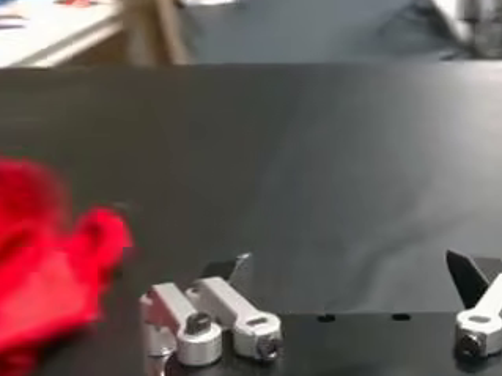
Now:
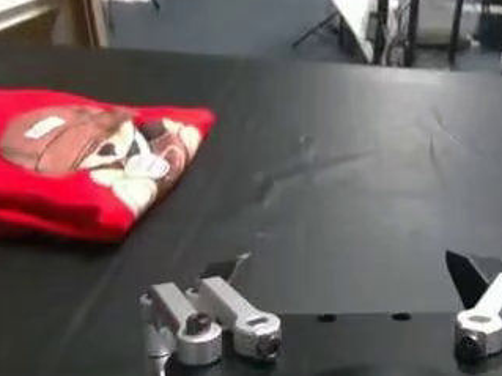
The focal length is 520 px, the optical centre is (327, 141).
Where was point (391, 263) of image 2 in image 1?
out of view
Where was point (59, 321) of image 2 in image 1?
out of view
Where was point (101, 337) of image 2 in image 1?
out of view
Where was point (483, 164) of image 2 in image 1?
out of view
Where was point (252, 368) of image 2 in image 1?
on the gripper
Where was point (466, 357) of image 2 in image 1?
on the gripper
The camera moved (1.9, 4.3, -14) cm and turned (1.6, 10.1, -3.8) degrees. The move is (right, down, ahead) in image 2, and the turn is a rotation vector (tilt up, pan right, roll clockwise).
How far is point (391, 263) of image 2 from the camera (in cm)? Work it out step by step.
In image 1: out of view, so can't triangulate
Depth ~ 37.1 cm
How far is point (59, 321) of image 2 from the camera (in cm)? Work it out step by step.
In image 1: out of view, so can't triangulate
Depth ~ 30.8 cm
